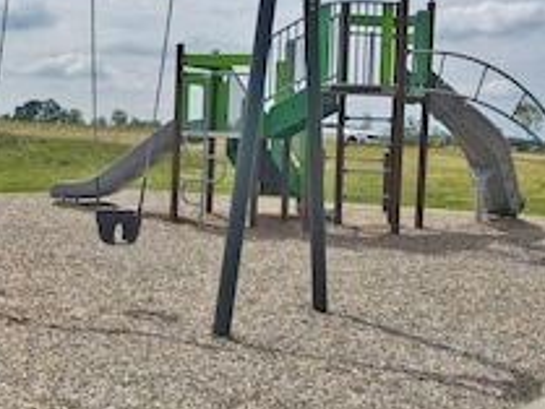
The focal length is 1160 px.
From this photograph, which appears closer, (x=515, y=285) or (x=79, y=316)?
(x=79, y=316)

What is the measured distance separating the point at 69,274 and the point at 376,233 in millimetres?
6250

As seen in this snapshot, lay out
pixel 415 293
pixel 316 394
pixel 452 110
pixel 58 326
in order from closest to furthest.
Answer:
pixel 316 394, pixel 58 326, pixel 415 293, pixel 452 110

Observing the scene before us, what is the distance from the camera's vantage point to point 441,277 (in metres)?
11.3

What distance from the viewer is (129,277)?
10.4 m

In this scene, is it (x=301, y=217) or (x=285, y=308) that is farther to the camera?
(x=301, y=217)

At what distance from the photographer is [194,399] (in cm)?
585

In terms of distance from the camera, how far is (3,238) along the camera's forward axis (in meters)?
12.9

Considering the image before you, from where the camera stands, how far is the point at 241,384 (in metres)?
6.31

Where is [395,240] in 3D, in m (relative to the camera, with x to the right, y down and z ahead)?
(1.46, 0.44, 14.79)

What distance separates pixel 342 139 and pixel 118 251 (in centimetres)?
459

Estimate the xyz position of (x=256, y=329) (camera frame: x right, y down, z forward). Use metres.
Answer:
(-0.12, 0.85, 8.04)

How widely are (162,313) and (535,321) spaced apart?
277 cm

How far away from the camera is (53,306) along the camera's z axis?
8600 millimetres

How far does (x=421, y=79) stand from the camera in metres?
15.5

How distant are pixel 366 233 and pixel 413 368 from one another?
340 inches

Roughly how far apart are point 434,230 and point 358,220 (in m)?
1.53

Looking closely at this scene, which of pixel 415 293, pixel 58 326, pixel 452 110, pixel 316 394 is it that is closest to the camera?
pixel 316 394

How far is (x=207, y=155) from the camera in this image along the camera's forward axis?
52.7ft

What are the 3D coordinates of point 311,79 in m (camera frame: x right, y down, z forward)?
(0.27, -0.90, 8.51)

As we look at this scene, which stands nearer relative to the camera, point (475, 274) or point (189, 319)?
point (189, 319)

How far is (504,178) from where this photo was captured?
1771 cm

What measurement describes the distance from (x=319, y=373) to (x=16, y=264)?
4.84 m
